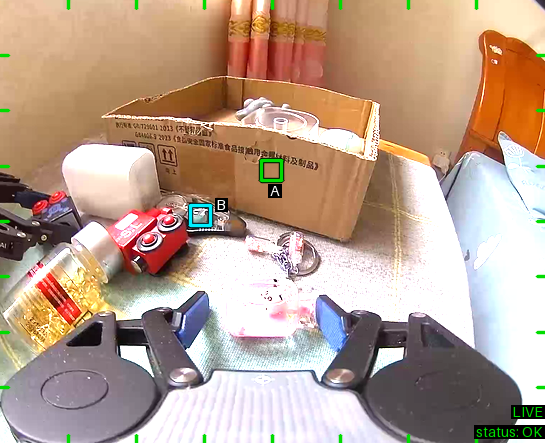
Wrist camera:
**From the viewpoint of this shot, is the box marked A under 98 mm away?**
No.

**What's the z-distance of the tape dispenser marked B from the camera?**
It's roughly 209 mm from the lens.

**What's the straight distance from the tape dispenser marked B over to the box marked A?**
About 68 mm apart.

